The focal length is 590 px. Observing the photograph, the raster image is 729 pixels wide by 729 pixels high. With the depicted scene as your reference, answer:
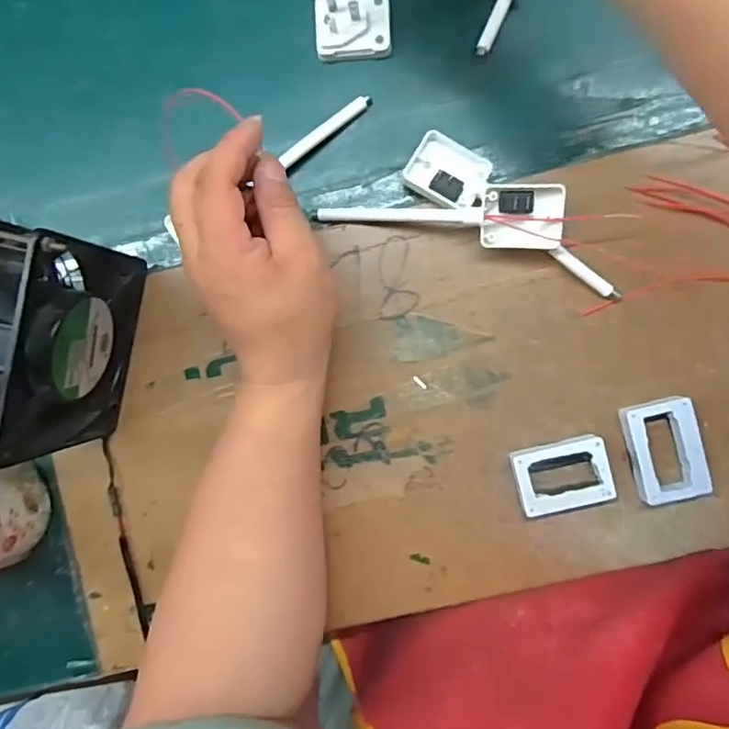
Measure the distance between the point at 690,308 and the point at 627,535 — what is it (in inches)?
6.05

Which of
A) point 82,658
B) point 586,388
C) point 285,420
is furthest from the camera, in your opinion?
point 82,658

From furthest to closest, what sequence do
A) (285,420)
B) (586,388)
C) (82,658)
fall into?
(82,658)
(586,388)
(285,420)

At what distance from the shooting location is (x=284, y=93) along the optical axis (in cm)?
37.9

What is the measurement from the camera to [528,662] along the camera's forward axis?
0.30 m

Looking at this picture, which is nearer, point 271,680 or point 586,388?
point 271,680

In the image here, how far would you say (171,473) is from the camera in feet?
1.32

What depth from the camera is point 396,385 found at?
0.39m

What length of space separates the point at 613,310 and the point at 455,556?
18.9cm

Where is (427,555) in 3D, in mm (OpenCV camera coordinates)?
(42, 127, 391)

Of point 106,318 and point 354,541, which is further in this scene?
point 354,541

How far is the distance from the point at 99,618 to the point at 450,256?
34.0 cm

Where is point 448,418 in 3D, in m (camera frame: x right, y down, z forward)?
(0.055, 0.035, 0.387)

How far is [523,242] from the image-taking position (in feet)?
1.17

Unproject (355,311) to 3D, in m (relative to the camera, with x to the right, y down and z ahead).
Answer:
(-0.006, -0.035, 0.389)

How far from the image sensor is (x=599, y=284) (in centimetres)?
36.9

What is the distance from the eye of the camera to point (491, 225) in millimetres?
360

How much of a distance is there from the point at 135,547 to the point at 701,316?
16.00 inches

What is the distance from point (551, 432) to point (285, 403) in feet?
0.56

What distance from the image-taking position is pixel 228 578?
32.9 cm

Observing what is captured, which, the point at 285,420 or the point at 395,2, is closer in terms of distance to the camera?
the point at 285,420

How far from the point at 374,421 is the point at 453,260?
11.8 cm

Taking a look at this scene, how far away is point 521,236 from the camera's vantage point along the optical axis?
358mm
